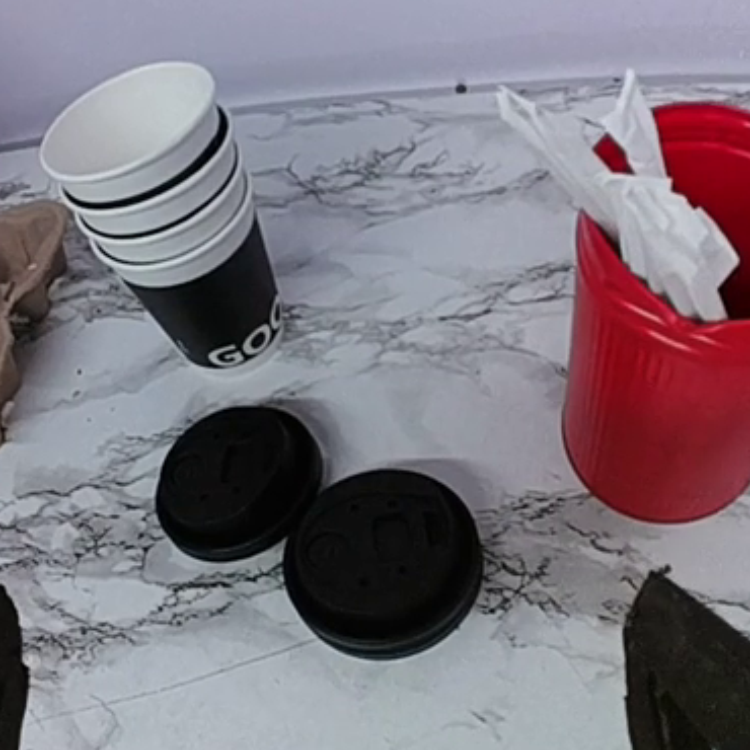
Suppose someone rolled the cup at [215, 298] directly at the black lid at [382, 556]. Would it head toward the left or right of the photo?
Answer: right
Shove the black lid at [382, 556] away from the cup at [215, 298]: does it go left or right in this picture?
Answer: right
